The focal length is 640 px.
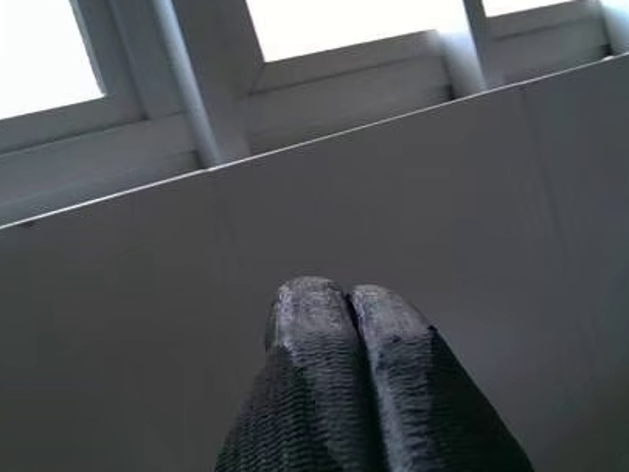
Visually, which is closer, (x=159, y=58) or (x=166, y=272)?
(x=166, y=272)

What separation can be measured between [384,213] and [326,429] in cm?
23.5

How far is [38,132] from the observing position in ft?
0.981

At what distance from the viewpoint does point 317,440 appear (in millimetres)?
60

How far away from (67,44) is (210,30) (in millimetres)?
72

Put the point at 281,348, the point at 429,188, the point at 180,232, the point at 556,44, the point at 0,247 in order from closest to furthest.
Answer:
1. the point at 281,348
2. the point at 0,247
3. the point at 180,232
4. the point at 429,188
5. the point at 556,44

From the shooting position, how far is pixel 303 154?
27.2 cm

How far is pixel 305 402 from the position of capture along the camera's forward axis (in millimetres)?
63

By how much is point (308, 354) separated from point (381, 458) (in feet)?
0.044

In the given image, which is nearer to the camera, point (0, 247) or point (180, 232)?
point (0, 247)

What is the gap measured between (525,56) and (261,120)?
21.5cm

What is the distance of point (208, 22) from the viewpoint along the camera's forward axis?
0.318 metres

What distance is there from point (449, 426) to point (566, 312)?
0.316 m

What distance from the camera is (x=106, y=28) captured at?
316 millimetres

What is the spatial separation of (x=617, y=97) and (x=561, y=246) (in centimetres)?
10.0

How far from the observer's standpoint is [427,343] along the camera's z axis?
72mm

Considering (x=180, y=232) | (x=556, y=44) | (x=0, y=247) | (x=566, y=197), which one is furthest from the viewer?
(x=556, y=44)

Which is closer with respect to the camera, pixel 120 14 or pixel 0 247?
pixel 0 247

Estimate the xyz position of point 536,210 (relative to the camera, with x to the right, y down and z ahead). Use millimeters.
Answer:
(120, -14, 340)

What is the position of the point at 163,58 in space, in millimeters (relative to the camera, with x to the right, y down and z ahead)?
(-78, -92, 324)

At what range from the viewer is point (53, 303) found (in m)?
0.223

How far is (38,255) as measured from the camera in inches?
8.71

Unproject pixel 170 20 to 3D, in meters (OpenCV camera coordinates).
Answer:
(-0.070, -0.105, 0.306)
